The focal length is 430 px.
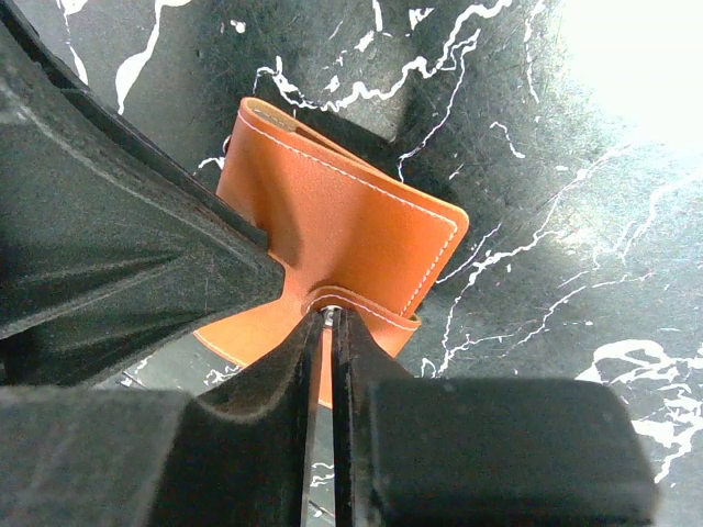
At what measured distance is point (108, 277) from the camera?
0.310 feet

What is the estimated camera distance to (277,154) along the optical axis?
0.125 metres

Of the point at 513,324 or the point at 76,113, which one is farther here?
the point at 513,324

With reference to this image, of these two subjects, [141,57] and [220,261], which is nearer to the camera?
[220,261]

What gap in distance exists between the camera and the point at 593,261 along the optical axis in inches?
5.15

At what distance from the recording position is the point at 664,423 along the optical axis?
155 millimetres

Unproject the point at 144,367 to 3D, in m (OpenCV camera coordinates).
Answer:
(-0.117, 0.056, 0.241)

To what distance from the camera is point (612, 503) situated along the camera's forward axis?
29mm

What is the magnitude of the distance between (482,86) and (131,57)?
0.112 metres

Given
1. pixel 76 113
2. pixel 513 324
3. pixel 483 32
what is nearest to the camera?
pixel 76 113

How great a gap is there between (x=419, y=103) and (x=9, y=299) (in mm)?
107

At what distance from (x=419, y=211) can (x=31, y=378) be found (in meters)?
0.103

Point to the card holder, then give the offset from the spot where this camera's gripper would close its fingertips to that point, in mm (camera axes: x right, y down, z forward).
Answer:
(352,214), offset (8, -32, -21)

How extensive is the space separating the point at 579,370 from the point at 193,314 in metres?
0.132

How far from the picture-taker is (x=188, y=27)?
13.0cm

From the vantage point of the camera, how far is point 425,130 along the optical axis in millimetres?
125

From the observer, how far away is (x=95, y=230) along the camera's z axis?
90 mm

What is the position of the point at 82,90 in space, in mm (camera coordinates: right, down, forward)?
(-61, -40, 96)
